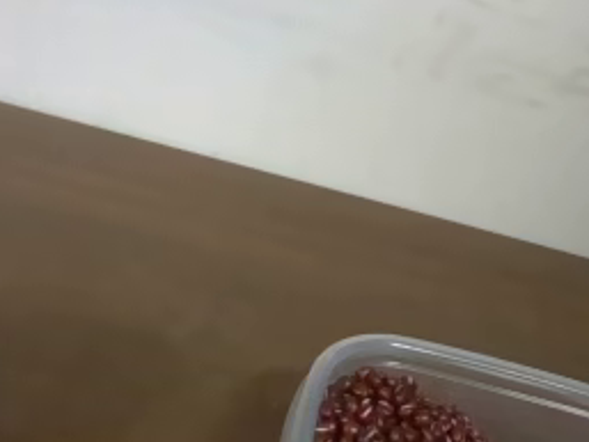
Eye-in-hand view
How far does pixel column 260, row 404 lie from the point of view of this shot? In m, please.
0.375

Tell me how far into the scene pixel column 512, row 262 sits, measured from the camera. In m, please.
0.579

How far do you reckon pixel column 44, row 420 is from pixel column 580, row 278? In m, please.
0.418

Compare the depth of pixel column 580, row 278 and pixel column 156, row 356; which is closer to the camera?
pixel column 156, row 356

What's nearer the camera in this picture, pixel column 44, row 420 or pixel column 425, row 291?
pixel column 44, row 420

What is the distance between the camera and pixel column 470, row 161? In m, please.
0.604

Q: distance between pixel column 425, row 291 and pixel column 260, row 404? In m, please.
0.178

